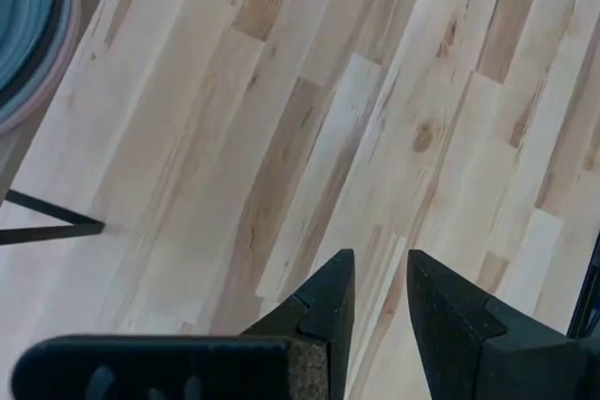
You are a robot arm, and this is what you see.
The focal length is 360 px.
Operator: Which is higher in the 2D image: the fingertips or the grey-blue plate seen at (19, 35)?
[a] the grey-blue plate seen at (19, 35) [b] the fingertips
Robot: [a] the grey-blue plate seen at (19, 35)
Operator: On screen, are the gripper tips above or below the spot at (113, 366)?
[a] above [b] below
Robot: [a] above
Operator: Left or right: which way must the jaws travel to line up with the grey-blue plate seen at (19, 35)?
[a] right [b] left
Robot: [b] left
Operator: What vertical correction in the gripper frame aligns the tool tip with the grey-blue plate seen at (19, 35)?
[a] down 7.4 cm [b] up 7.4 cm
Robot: [b] up 7.4 cm
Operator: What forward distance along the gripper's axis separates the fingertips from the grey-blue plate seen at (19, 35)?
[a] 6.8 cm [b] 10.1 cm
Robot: [b] 10.1 cm
